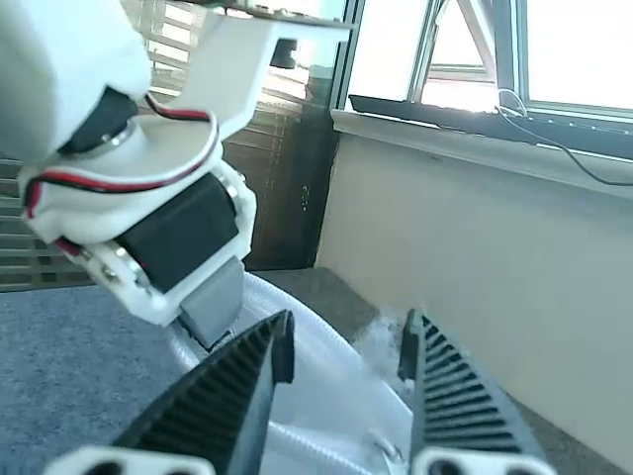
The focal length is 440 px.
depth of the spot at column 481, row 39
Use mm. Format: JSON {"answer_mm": 877}
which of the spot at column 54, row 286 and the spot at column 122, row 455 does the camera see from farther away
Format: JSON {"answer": "spot at column 54, row 286"}
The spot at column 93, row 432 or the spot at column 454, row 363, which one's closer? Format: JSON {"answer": "spot at column 454, row 363"}
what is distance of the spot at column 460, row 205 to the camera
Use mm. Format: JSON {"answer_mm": 552}
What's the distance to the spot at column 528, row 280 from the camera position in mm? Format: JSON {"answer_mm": 490}
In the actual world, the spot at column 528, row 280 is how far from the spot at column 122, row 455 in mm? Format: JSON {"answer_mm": 489}
